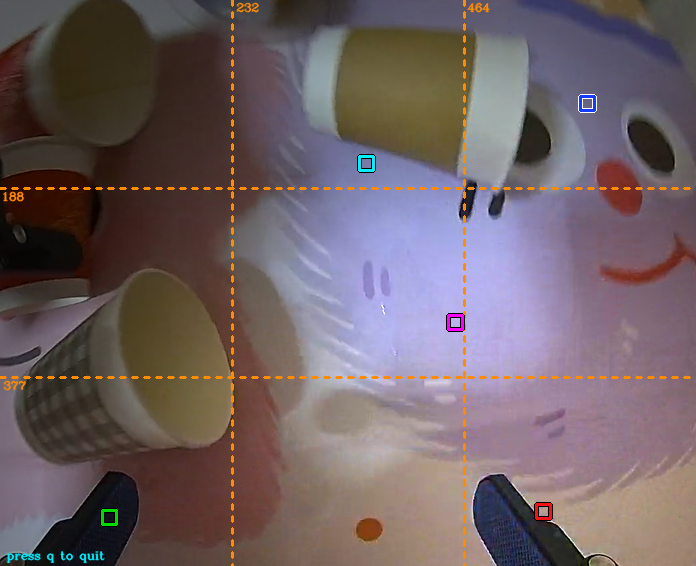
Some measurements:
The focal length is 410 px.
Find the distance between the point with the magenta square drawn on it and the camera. The point with the magenta square drawn on it sits 187 millimetres from the camera.
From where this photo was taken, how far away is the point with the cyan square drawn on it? From where the picture was taken, the point with the cyan square drawn on it is about 200 millimetres away.
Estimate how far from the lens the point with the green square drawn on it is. Along the camera's viewing axis, the point with the green square drawn on it is 71 millimetres out.
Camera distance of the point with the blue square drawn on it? Relative to the camera, the point with the blue square drawn on it sits at a depth of 207 millimetres.
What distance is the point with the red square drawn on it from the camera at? The point with the red square drawn on it appears at a camera distance of 171 millimetres.
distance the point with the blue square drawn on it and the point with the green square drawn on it The 3D distance between the point with the blue square drawn on it and the point with the green square drawn on it comes to 300 millimetres.
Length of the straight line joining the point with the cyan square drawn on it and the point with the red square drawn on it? The vector from the point with the cyan square drawn on it to the point with the red square drawn on it has a length of 199 millimetres.
